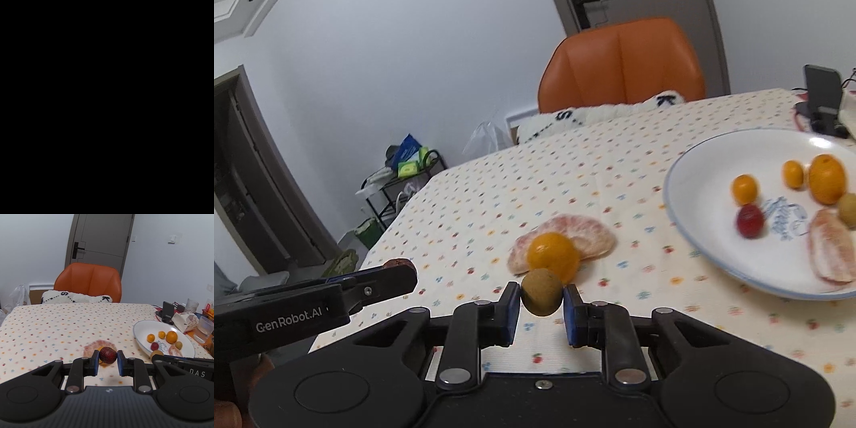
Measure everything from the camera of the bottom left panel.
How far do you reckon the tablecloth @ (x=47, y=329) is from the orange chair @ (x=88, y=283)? 59.6 cm.
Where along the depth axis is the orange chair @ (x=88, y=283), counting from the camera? 84.3 cm.
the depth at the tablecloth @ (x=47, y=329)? 32.4 cm.
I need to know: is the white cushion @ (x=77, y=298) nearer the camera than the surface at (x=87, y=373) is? No.
